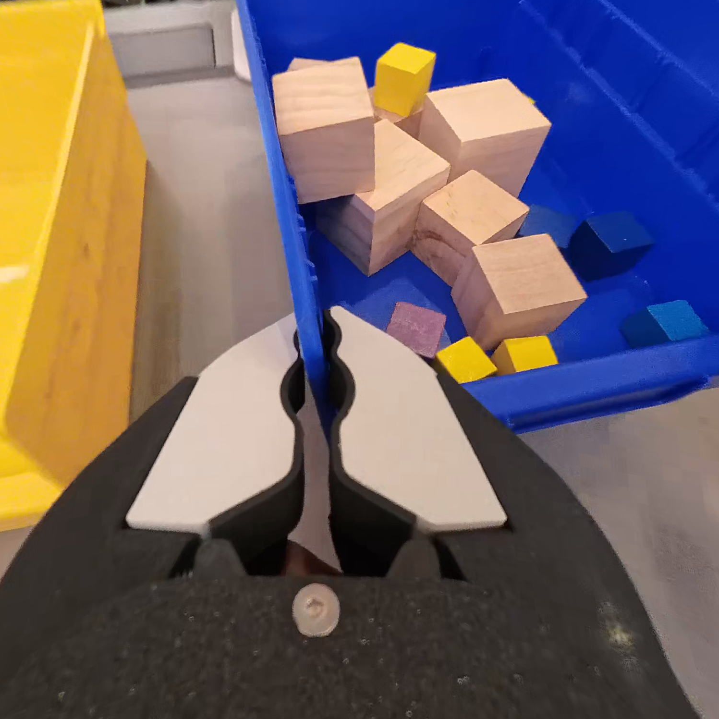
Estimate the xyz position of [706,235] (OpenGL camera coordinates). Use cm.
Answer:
(16.0, 6.0, -19.7)

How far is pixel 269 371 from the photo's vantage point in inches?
3.72

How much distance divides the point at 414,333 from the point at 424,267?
61mm

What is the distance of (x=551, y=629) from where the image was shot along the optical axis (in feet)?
0.170

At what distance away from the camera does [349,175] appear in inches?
6.75

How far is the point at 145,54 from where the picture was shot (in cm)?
36.8

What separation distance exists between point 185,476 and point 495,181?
0.761ft

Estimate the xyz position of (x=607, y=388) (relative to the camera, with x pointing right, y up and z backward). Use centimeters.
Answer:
(8.4, -0.9, -14.4)

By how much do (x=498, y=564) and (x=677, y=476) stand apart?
0.203 meters

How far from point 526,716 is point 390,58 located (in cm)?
26.9

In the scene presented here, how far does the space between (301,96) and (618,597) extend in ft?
0.598

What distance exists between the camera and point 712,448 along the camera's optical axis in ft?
0.718

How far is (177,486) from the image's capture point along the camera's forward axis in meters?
0.067

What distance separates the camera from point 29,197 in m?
0.270

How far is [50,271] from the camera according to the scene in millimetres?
130

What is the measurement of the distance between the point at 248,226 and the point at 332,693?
275mm

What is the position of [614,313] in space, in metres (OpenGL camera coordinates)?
(0.133, 0.026, -0.220)

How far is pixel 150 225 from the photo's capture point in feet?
0.873
